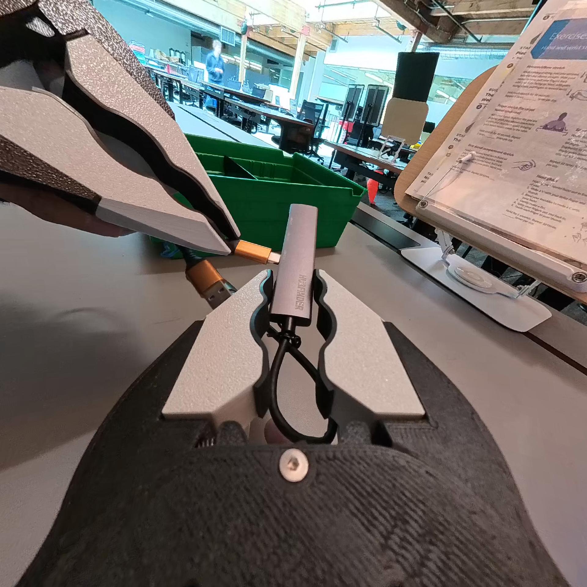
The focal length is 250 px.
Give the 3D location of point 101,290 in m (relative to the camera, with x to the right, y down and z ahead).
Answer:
(-0.179, -0.003, 0.230)

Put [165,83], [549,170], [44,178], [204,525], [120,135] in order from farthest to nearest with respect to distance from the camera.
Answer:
[165,83], [549,170], [120,135], [44,178], [204,525]

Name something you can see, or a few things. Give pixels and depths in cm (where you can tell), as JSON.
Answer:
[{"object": "green divided bin", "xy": [270, 197], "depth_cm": 29.2}, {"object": "orange USB-A plug", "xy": [208, 281], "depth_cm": 12.9}, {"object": "person", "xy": [214, 63]}, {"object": "printed sheet", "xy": [508, 158], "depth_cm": 32.5}, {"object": "grey USB hub", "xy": [297, 254], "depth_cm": 15.0}]

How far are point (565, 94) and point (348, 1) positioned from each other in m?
7.319

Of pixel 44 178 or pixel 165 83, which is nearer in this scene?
pixel 44 178

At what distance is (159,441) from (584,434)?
14.17 inches

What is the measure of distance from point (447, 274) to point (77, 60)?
50.3cm

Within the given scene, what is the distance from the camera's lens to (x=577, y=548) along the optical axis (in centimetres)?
15.5

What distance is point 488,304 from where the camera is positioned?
0.384m

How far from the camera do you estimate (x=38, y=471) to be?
0.126 m

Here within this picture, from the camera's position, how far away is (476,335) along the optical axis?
318mm

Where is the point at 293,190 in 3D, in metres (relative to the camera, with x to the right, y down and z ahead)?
(0.000, -0.126, 0.301)

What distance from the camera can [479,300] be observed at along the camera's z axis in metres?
0.388

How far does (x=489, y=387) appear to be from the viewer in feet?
0.816

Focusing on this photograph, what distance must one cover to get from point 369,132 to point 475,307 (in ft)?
15.159

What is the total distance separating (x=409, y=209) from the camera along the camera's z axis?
393mm

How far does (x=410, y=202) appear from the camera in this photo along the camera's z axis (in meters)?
0.394

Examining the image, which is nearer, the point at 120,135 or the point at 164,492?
the point at 164,492
